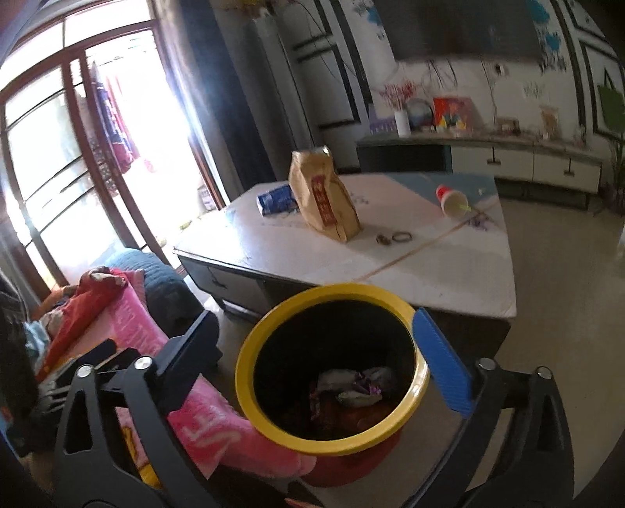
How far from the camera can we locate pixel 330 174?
0.58 meters

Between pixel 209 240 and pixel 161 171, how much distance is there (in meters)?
1.80

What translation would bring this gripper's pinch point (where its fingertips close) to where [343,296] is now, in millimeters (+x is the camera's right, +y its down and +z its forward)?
(50, 41, 260)

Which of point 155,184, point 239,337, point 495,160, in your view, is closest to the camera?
point 239,337

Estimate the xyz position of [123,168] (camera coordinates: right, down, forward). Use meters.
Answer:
(-1.686, -0.718, 1.559)

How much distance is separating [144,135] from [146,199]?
2.212 ft

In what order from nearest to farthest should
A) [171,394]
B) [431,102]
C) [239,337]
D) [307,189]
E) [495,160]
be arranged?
[171,394]
[307,189]
[239,337]
[495,160]
[431,102]

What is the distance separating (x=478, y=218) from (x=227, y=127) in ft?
5.86

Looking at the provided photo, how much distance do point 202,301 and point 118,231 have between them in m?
0.84

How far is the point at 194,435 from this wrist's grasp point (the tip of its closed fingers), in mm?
223

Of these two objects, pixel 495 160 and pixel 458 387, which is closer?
pixel 458 387

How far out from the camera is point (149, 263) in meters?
0.89

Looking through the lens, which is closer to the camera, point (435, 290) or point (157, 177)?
point (435, 290)

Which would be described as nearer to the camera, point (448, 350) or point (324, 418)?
point (448, 350)

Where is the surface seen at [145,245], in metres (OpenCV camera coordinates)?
(-1.305, -0.027, 1.547)

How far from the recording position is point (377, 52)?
143.8 cm

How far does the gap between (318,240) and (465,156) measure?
1.31 meters

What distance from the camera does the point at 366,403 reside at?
35.5 cm

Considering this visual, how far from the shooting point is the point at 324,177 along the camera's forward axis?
58.1 cm

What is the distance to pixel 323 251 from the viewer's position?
0.65 metres

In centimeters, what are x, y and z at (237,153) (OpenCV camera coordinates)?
(-60.3, -76.7, 176.1)

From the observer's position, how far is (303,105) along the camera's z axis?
185.6 centimetres

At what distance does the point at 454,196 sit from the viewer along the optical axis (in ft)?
1.85

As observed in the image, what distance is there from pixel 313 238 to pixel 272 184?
2.547 feet

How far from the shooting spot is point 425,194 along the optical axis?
75.2 cm

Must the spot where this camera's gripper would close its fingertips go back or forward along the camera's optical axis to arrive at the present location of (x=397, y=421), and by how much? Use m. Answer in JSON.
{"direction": "forward", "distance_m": 0.063}

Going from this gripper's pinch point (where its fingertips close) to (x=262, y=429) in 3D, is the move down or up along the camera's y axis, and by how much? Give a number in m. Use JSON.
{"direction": "down", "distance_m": 0.179}
